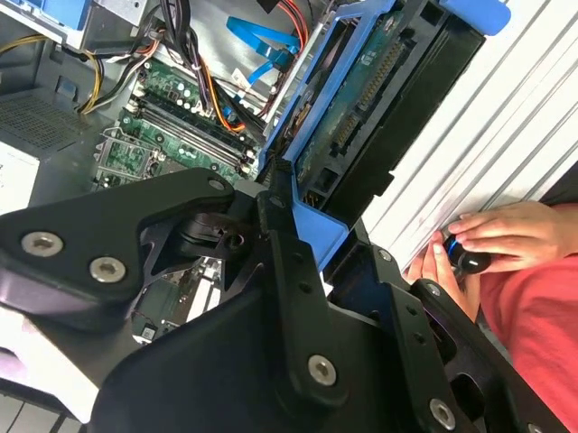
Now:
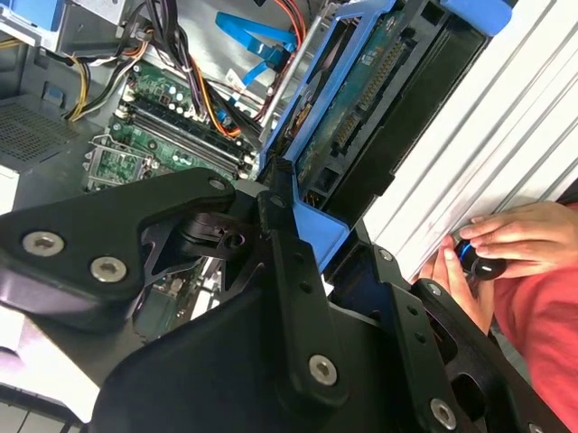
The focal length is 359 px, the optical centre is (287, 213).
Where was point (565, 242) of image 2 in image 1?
[546, 238]
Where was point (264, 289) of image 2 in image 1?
on the gripper
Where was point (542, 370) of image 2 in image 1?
[524, 363]
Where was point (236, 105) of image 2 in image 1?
[240, 102]
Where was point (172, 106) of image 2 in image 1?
[179, 102]
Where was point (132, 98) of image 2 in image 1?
[142, 93]
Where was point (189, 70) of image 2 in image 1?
[198, 68]
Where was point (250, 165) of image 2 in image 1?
[252, 159]
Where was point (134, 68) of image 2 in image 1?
[145, 65]
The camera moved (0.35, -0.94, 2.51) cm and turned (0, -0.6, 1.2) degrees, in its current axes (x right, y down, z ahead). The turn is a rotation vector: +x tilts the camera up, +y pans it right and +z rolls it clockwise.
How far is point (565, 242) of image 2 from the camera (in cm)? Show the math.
Match in image 1: (546, 238)
Lens distortion: small
With the camera's turn undone = (546, 238) rotated by (0, 0.6, -1.2) degrees = (552, 233)
Shift in x = 552 - 565 = -13 px
Pixels from centre = 552 - 287 = 265 px
Depth = (focal length × move right - pixels from centre × move ahead) / shift = (359 × 0.35 - 265 × 2.51) / (-13) = (125.65 - 665.15) / (-13) = -539.5 / (-13) = 41.5 cm
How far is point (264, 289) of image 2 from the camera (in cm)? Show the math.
Match in image 1: it moves with the camera, so can't triangulate
Depth by eye ≈ 8.7 cm
